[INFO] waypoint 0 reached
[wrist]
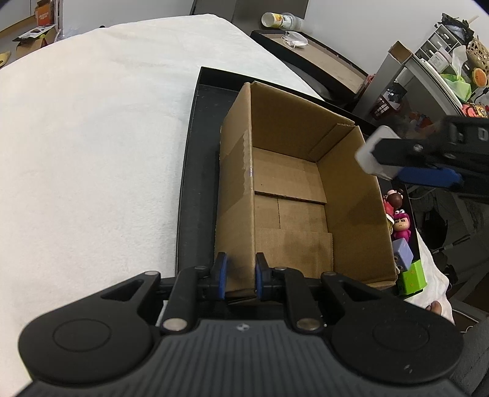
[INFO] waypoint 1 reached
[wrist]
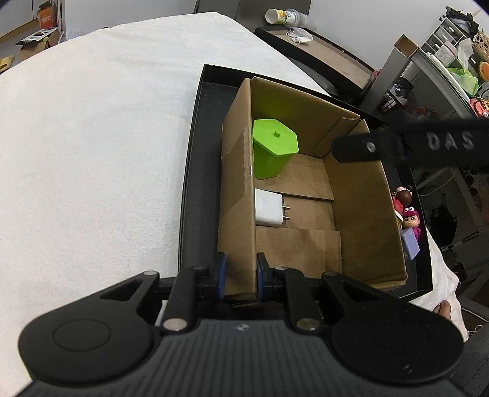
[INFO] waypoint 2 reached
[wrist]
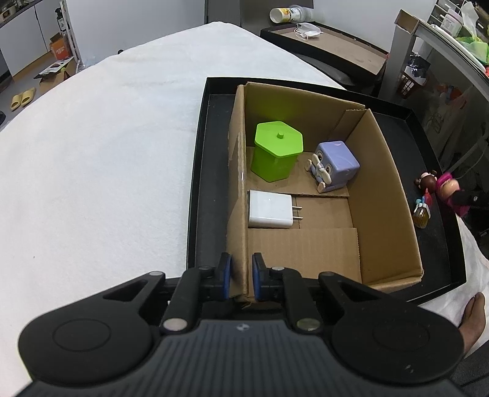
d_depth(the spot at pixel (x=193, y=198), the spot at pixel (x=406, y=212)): 69mm
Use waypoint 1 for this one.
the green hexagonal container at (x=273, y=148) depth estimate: 227mm
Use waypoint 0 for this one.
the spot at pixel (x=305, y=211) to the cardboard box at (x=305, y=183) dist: 40mm
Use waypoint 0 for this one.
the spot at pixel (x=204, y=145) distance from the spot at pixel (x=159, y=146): 58mm
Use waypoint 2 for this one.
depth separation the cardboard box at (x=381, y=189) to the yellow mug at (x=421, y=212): 60mm
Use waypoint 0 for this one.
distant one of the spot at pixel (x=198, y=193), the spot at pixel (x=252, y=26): the spot at pixel (x=252, y=26)
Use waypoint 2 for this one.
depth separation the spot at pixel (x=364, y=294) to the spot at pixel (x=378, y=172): 141mm
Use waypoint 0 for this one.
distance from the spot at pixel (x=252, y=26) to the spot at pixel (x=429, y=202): 974mm
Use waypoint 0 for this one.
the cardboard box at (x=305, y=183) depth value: 303mm
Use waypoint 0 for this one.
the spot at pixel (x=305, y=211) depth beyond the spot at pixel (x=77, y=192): 83mm
